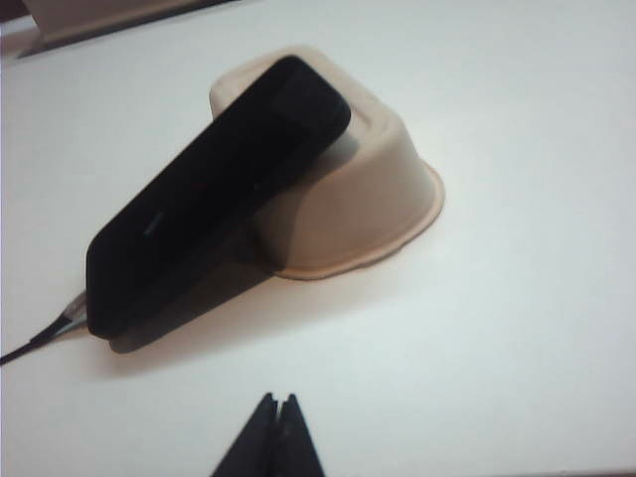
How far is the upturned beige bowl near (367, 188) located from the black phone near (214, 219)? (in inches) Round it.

3 inches

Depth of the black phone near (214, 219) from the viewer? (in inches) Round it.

8 inches

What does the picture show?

A black, phone-like device with a cable attached leans on an upturned beige container on a white surface, with dark gripper tips at the bottom edge.

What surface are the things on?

They are on a smooth, plain white surface.

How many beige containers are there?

There is one beige container.

